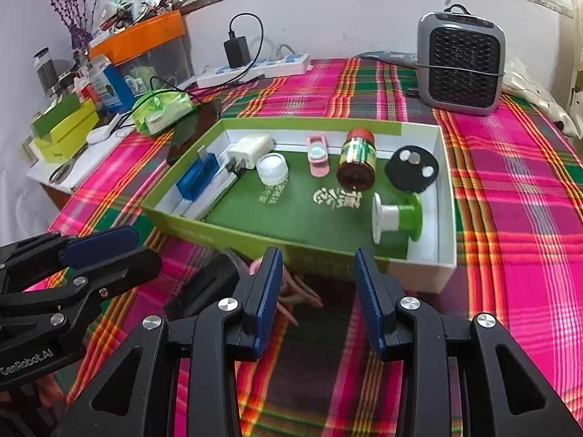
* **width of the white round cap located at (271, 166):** 0.027 m
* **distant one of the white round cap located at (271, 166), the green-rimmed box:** the white round cap
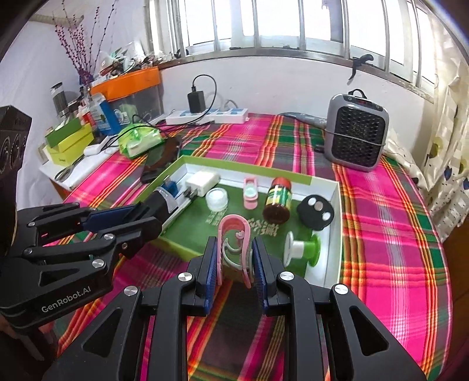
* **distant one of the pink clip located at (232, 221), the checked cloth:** the checked cloth
